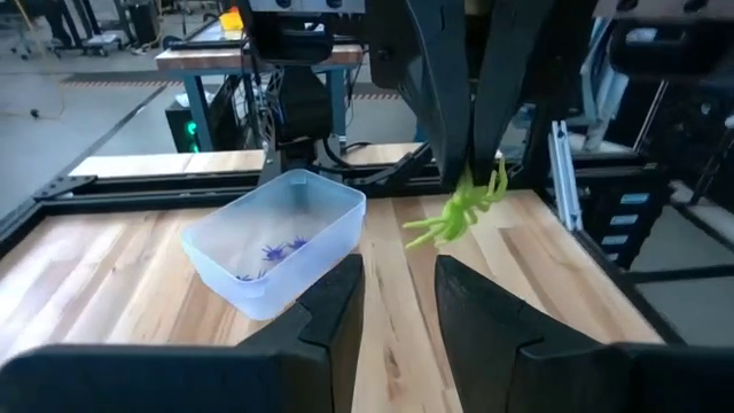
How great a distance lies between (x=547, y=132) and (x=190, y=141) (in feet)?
6.467

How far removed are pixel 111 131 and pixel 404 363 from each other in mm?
3471

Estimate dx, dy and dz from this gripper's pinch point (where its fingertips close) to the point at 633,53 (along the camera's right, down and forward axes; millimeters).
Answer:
(92, -80, 33)

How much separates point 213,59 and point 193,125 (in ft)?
2.210

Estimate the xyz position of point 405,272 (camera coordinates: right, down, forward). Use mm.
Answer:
(43, 74, 440)

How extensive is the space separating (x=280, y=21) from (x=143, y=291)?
1.232ft

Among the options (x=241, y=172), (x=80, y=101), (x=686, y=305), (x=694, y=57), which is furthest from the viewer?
(x=80, y=101)

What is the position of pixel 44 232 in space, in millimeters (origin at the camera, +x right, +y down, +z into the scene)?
(-446, 31, 504)

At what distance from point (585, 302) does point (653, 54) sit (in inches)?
12.91

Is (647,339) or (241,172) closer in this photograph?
(647,339)

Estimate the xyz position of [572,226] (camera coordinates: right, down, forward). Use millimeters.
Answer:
(279, 23, 506)

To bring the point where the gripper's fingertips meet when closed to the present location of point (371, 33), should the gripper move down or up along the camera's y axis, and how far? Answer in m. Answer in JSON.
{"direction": "up", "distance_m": 0.082}

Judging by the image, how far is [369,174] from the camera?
1.982ft

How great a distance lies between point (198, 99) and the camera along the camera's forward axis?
1515 millimetres

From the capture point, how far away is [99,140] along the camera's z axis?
112.25 inches

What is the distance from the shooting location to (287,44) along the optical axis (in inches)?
6.64

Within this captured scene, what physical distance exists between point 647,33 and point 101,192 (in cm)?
68.3

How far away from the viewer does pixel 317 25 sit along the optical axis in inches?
6.33

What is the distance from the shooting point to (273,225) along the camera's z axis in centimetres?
51.0

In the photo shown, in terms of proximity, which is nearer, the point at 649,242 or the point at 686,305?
the point at 686,305

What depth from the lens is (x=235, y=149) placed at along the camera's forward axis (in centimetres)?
201.8

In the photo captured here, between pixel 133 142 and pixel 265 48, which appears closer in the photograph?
pixel 265 48

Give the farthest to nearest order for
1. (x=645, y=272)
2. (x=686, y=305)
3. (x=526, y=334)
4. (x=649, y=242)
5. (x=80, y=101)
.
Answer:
1. (x=80, y=101)
2. (x=649, y=242)
3. (x=645, y=272)
4. (x=686, y=305)
5. (x=526, y=334)

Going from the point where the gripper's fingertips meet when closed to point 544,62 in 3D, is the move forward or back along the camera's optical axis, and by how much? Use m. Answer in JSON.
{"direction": "forward", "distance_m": 0.019}

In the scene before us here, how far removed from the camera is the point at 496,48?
9.5cm

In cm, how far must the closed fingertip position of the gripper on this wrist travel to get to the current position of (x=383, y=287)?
31.7

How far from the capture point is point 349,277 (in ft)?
0.285
